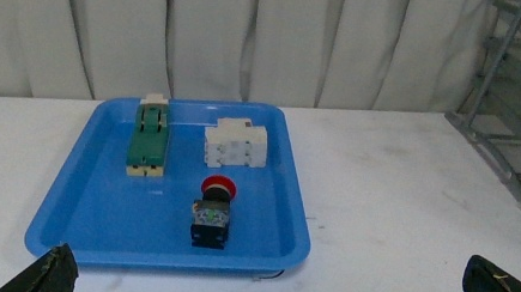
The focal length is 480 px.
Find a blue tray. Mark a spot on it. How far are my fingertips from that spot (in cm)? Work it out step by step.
Where the fingertips would meet: pixel (259, 251), depth ≈ 10.2 cm
Blue tray: pixel (120, 220), depth ≈ 50.3 cm
Forward = object depth − fingertip depth = 50.3 − 10.2 = 40.1 cm
Right of the fingertips ≈ -11.1 cm
Down from the fingertips ≈ 5.2 cm
Total distance = √(forward² + right² + down²) = √(40.1² + (-11.1)² + 5.2²) = 41.9 cm
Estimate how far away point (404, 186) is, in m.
0.57
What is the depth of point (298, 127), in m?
0.69
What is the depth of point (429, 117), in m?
0.73
